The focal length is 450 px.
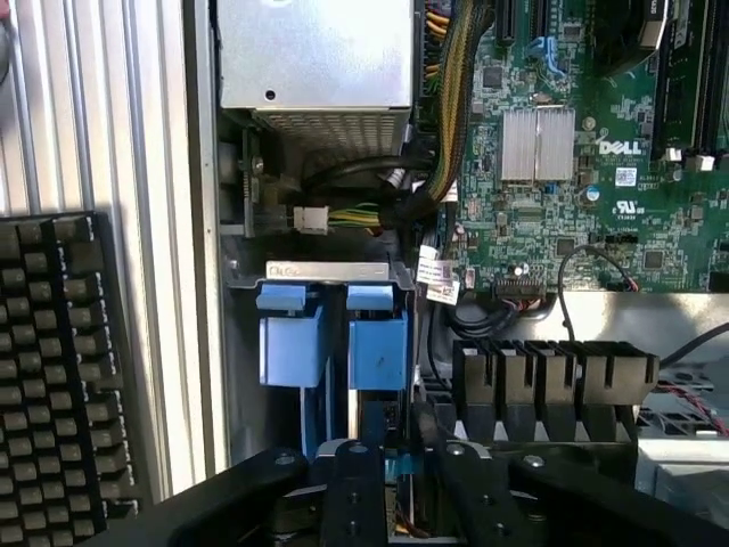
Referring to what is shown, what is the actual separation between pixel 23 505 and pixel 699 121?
0.520 m

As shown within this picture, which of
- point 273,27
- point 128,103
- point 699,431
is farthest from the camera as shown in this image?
point 128,103

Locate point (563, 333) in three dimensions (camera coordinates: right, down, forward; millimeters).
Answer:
(141, 39, 315)

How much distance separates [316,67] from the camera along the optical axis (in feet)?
0.469

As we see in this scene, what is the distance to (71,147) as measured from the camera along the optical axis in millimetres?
319

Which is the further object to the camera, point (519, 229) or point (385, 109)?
point (519, 229)

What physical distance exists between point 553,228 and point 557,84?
9.0cm

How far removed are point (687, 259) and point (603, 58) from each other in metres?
0.142

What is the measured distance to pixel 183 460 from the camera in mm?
354

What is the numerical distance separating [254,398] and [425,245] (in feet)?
0.386

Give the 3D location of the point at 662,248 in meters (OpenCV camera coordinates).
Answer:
(0.196, -0.019, 0.292)

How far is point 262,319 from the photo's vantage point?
0.538 feet

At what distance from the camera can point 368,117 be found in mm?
154

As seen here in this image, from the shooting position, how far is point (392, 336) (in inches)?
6.51

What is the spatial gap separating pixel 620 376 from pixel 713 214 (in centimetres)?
14.6

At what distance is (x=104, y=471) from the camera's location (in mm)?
315

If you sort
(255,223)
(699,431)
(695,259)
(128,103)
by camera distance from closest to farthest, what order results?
(255,223) < (699,431) < (695,259) < (128,103)

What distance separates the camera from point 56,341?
30.1cm

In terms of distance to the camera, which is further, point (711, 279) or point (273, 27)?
point (711, 279)

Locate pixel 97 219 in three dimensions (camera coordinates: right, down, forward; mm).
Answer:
(-185, -41, 309)

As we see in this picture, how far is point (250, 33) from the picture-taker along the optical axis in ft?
0.467

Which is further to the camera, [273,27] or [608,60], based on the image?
[608,60]

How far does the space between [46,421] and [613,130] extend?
0.429 metres
